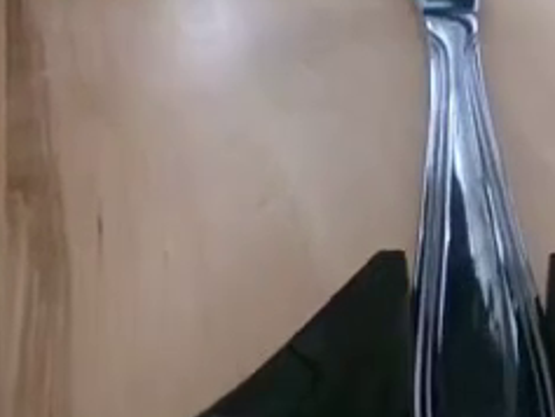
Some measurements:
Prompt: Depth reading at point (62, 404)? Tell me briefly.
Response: About 0.116 m.

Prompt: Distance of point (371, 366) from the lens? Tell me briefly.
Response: Approximately 0.073 m.

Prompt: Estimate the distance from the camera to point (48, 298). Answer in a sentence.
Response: I'd say 0.130 m.

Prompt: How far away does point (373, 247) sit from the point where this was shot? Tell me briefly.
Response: Looks like 0.128 m.

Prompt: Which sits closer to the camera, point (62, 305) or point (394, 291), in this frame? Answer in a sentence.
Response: Point (394, 291) is nearer the lens.

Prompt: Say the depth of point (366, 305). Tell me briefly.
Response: Roughly 0.088 m from the viewpoint.

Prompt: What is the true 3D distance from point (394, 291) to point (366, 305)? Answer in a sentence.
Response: My estimate is 0.006 m.

